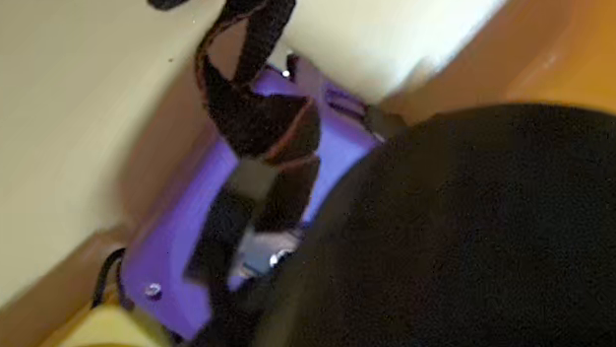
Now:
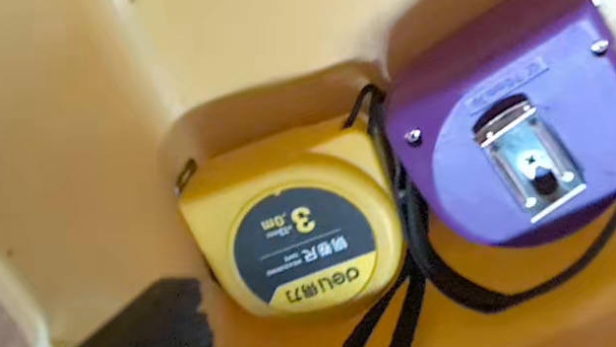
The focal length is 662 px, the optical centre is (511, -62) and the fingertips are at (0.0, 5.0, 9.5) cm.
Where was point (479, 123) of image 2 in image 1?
[195, 253]
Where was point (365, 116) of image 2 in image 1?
[113, 287]
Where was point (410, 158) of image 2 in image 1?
[158, 311]
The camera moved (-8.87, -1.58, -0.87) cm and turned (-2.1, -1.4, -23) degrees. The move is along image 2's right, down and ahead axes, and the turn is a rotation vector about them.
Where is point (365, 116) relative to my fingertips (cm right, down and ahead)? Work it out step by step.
Match in image 1: (113, 287)
Lens distortion: small
Corrected for the turn = (113, 287) rotated by (2.1, 1.4, 23) degrees = (43, 79)
Parallax in x = 43 - 365 = -322 px
Pixels from centre = 43 - 511 = -468 px
Depth = (focal length × move right - pixels from centre × move ahead) / parallax = (662 × (-8.87) - (-468) × (-0.87)) / (-322) = (-5871.94 - 407.16) / (-322) = -6279.1 / (-322) = 19.5 cm
Right of the camera ≈ -4.3 cm
Down from the camera ≈ 4.9 cm
From the fingertips = (right, down, depth) - fingertips = (-4.3, 4.9, 19.5) - (0.0, 5.0, 9.5) = (-4.3, -0.1, 10.0) cm
If I closed now, would that point be between the fingertips? no
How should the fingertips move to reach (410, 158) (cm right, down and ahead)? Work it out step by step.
Match in image 1: (158, 311)
Lens distortion: small
Corrected for the turn = (158, 311) rotated by (2.1, 1.4, 23) degrees = (75, 117)
Parallax in x = 75 - 410 = -335 px
Pixels from centre = 75 - 511 = -436 px
Depth = (focal length × move right - pixels from centre × move ahead) / parallax = (662 × (-8.87) - (-436) × (-0.87)) / (-335) = (-5871.94 - 379.32) / (-335) = -6251.26 / (-335) = 18.7 cm
Right of the camera ≈ -2.8 cm
Down from the camera ≈ 5.8 cm
From the fingertips = (right, down, depth) - fingertips = (-2.8, 5.8, 18.7) - (0.0, 5.0, 9.5) = (-2.8, 0.8, 9.2) cm
If I closed now, would that point be between the fingertips? no
